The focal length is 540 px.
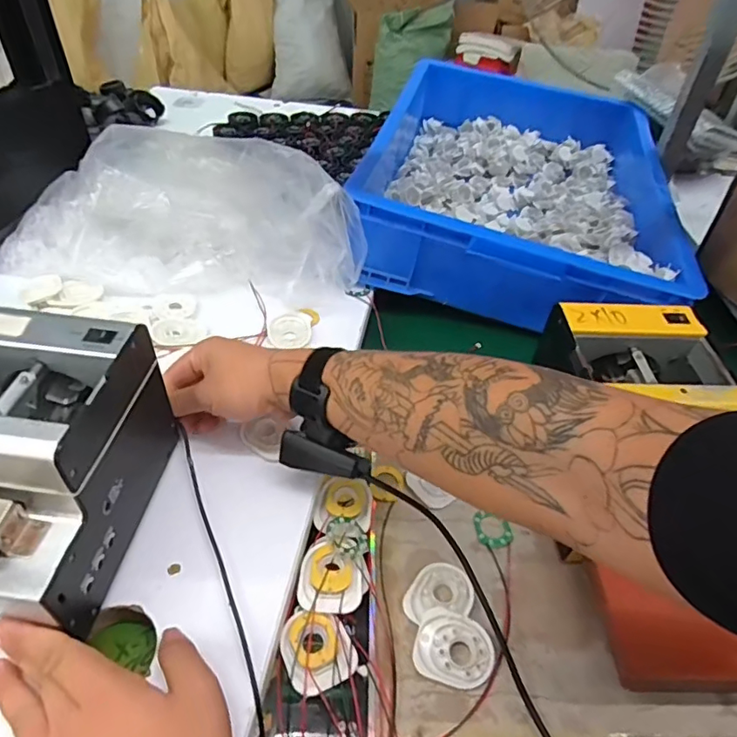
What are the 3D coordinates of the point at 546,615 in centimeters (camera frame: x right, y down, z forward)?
(14.1, 19.5, 42.7)

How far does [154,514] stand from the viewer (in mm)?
438

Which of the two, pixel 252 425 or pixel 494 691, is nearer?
pixel 494 691

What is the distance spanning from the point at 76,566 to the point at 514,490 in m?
0.278

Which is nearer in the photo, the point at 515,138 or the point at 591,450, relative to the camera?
the point at 591,450

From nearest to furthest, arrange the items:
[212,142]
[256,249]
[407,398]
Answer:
[407,398] → [212,142] → [256,249]

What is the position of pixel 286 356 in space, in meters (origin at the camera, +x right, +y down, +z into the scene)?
(-0.066, -0.009, 0.432)

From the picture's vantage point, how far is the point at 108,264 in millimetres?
643

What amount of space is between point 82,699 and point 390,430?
238mm

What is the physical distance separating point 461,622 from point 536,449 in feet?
0.640

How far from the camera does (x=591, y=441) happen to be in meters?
0.264

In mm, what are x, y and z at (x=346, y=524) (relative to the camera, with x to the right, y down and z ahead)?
(-19, 133, 459)

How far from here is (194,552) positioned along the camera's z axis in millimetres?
423

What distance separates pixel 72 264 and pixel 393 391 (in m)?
0.471

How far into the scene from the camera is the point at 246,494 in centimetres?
47.1

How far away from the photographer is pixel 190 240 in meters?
0.697

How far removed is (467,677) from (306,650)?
0.119 m

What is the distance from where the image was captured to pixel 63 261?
62.7 cm

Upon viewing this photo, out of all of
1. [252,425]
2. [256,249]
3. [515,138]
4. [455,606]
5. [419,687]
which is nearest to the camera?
[419,687]

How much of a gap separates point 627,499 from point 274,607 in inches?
10.84

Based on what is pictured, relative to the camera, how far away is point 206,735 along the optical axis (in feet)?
0.990

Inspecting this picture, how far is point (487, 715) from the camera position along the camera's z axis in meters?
0.379

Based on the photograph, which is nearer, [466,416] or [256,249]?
[466,416]
